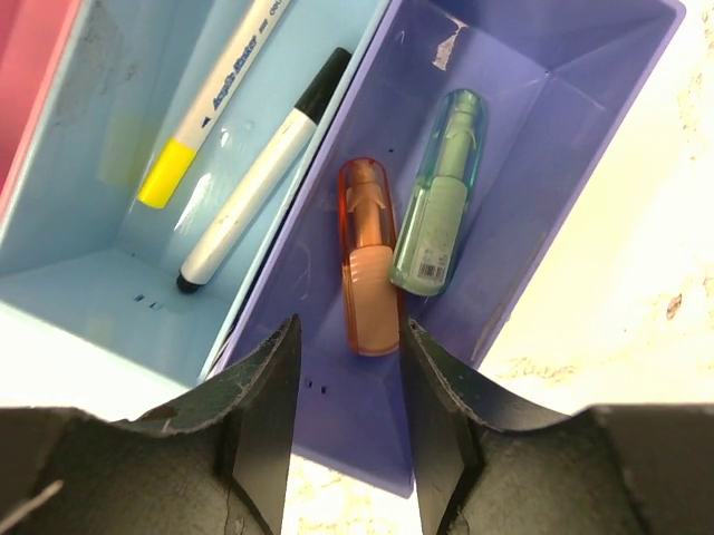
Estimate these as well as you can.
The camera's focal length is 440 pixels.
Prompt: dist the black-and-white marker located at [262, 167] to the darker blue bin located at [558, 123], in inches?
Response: 4.7 inches

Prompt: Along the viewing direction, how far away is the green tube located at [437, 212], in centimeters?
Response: 17.7 centimeters

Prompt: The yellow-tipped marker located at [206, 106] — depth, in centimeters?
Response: 18.0 centimeters

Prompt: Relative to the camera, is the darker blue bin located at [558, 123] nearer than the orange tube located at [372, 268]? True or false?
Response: True

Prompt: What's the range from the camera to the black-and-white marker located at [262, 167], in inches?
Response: 7.5 inches

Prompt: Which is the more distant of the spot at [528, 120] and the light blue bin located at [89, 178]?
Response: The spot at [528, 120]

